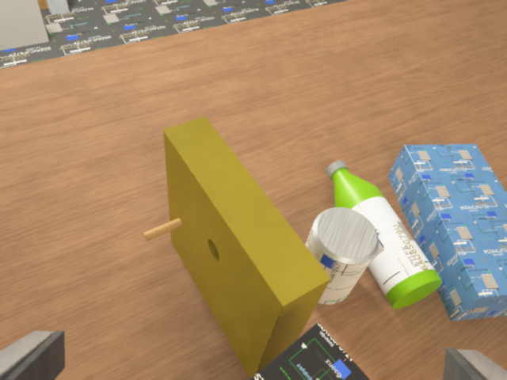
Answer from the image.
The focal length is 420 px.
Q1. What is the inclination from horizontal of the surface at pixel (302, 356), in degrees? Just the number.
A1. 0

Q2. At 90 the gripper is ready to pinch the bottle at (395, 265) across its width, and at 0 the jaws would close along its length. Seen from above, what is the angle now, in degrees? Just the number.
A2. 67

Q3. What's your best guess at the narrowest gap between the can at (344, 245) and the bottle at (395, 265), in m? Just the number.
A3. 0.016

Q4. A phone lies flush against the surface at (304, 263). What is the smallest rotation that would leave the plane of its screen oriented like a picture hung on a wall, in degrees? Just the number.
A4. 90

